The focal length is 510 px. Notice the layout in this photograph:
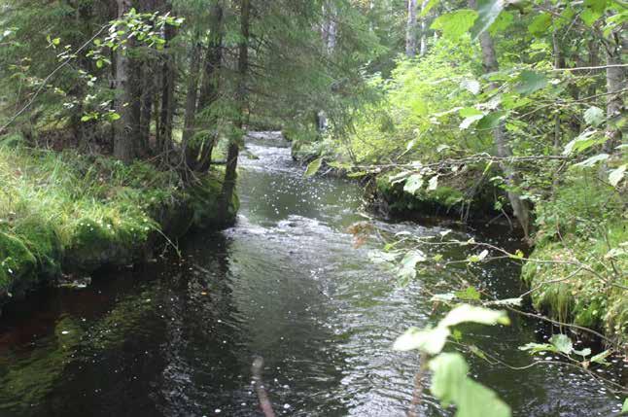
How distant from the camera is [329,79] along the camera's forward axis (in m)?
9.26

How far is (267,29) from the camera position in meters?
9.16

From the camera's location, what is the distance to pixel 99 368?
15.7 feet

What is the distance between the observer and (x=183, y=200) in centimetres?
931

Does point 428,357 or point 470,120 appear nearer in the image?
point 428,357

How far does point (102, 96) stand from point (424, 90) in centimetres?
732

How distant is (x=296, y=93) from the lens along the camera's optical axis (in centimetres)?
940

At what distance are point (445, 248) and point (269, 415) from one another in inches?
358

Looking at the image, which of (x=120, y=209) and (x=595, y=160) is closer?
(x=595, y=160)

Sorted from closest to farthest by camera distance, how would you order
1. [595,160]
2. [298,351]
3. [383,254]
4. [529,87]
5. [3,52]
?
1. [529,87]
2. [595,160]
3. [383,254]
4. [298,351]
5. [3,52]

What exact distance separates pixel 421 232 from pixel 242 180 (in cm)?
690

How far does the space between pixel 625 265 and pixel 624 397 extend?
3.88 feet

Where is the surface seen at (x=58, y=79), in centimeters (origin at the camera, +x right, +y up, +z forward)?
(-437, 221, 869)

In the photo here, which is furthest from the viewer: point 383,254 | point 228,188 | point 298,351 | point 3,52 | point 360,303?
point 228,188

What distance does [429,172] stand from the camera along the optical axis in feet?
7.18

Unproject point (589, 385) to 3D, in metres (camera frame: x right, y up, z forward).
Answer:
(2.57, -1.65, 4.73)

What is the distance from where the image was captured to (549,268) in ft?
21.2

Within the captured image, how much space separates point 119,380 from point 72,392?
400 millimetres

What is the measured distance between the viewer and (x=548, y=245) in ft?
24.1

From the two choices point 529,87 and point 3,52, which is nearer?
point 529,87

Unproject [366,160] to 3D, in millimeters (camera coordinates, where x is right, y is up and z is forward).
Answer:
(1334, 1222, 13016)

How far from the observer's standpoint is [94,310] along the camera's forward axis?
599cm

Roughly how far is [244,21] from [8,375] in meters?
6.64
